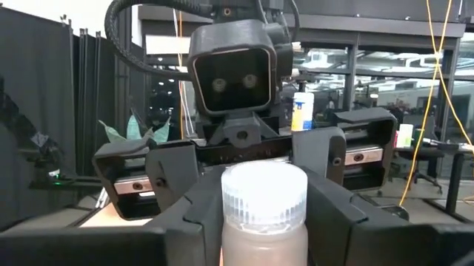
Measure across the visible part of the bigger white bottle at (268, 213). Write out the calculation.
True span ~ 2.8 cm
Edges: (224, 213), (305, 213)
Apparent span = 305 - 224 = 81 px
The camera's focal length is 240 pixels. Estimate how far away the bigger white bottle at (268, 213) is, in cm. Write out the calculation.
Distance from the camera = focal length * true span / apparent span = 240 * 2.8 / 81 = 8.3 cm
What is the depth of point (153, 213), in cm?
16.8
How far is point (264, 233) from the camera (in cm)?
7.5
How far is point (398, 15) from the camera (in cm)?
334.1
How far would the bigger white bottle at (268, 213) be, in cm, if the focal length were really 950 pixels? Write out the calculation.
Distance from the camera = focal length * true span / apparent span = 950 * 2.8 / 81 = 32.8 cm
